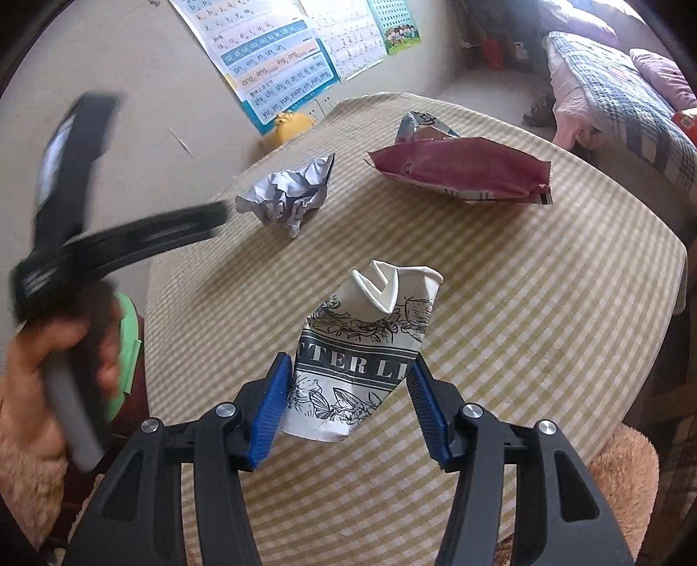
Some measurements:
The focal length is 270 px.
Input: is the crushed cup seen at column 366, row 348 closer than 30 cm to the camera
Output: yes
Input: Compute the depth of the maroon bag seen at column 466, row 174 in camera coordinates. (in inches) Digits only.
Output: 6.8
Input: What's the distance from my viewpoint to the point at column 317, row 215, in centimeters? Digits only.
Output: 26.1
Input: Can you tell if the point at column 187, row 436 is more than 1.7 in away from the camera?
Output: yes
